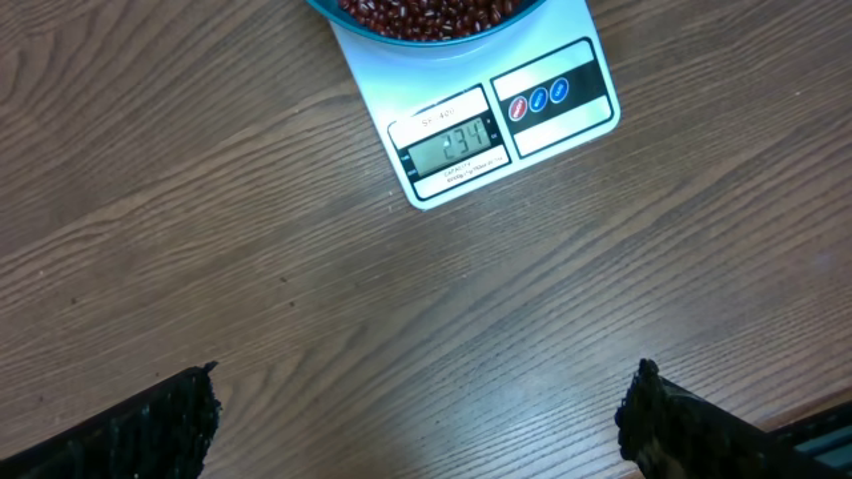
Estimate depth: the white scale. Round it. About 28 centimetres.
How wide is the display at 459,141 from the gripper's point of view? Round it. 2 centimetres, roughly.
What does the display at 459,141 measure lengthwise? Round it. Estimated 5 centimetres.
